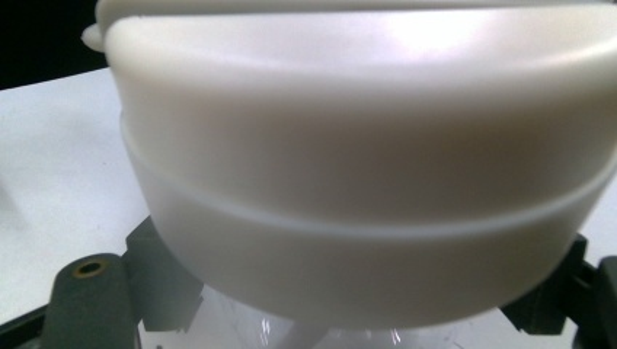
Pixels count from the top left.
What depth does the camera see pixel 47,119 at? Answer: about 28.1 cm
In this picture, how far from the camera is pixel 28,263? Answer: about 16.0 cm
quick q: pixel 73,176 farther from cam than pixel 501,317? True or false? Answer: true
From the camera's point of view, is pixel 122,234 more than 40 cm away? True or false? Answer: false
Under 13 cm from the camera, pixel 51,178? True or false? Answer: false
